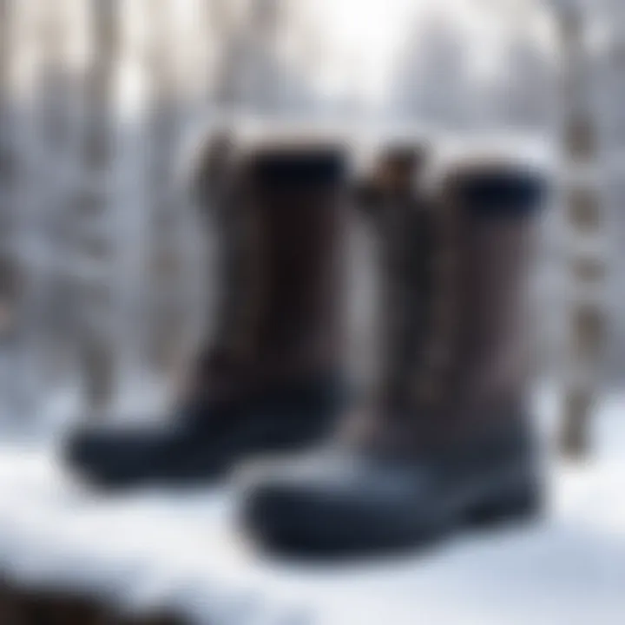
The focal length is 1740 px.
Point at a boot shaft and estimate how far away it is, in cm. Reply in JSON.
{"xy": [275, 251], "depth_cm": 165.5}
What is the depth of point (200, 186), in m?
1.72
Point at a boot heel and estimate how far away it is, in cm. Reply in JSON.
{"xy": [507, 509], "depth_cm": 152.9}
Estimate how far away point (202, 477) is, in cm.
163.4
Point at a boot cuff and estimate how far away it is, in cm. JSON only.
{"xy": [497, 189], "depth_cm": 152.0}
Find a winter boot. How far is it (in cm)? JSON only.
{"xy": [430, 384], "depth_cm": 150.5}
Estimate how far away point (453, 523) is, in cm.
147.6
